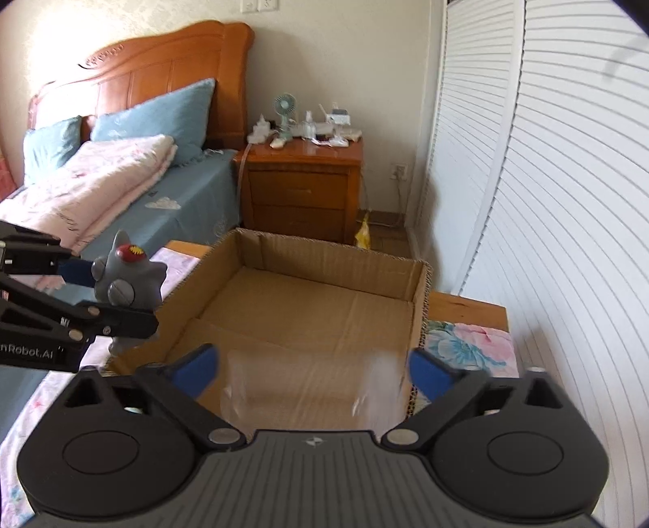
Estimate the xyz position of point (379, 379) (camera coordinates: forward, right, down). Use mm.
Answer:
(283, 63, 99)

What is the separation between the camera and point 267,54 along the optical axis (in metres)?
1.088

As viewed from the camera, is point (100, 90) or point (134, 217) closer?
point (134, 217)

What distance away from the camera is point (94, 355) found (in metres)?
0.308

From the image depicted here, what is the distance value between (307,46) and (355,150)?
1.866ft

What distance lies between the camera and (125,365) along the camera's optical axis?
238mm

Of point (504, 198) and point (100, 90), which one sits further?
point (100, 90)

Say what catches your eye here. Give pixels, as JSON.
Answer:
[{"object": "clear plastic jar", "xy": [304, 390]}]

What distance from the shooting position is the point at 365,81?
3.742 feet

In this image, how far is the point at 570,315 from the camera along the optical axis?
312 mm

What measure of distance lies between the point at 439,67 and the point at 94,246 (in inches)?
57.28

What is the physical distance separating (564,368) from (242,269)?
491mm

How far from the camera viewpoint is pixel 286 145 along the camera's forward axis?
1.133 m

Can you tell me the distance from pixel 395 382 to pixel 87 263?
283 mm

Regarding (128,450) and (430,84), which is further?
(430,84)

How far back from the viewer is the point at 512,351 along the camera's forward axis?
316mm

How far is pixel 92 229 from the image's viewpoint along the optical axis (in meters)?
0.689

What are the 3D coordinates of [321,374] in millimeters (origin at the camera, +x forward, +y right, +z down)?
(290, 6, 94)
